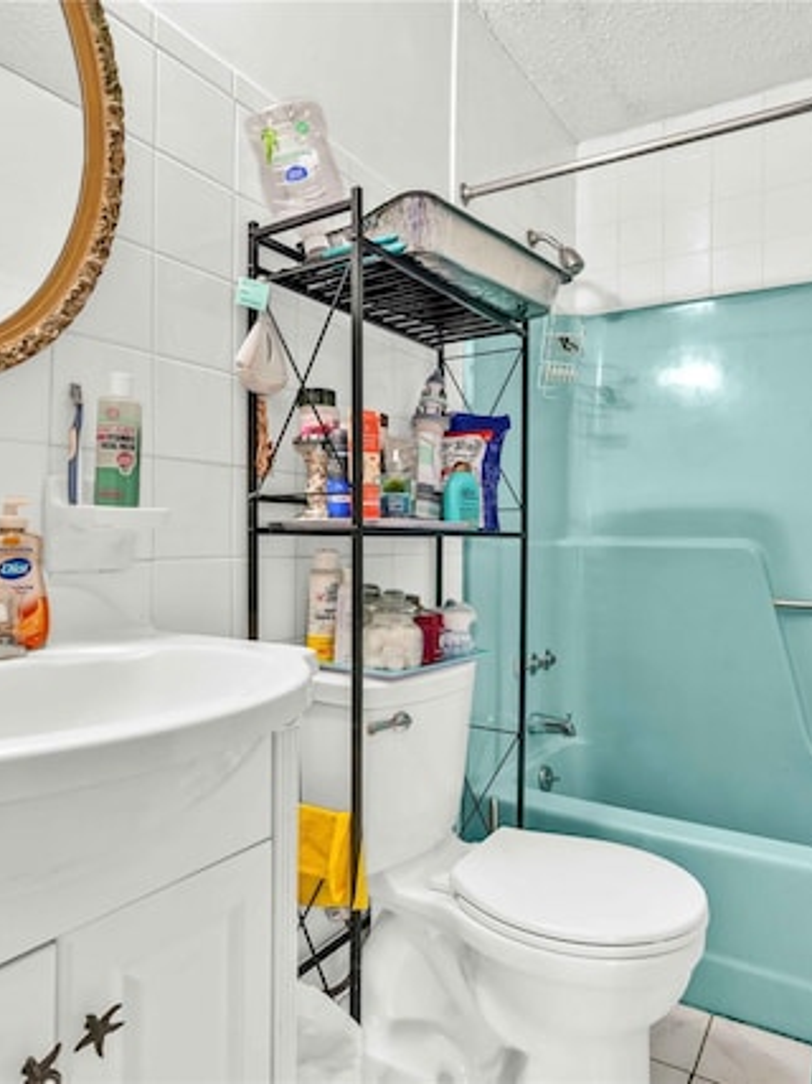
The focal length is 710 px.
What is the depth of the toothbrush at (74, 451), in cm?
89.0
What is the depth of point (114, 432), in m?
0.90
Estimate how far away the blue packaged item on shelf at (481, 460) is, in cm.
147.8
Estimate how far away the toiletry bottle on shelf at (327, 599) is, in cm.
119.3
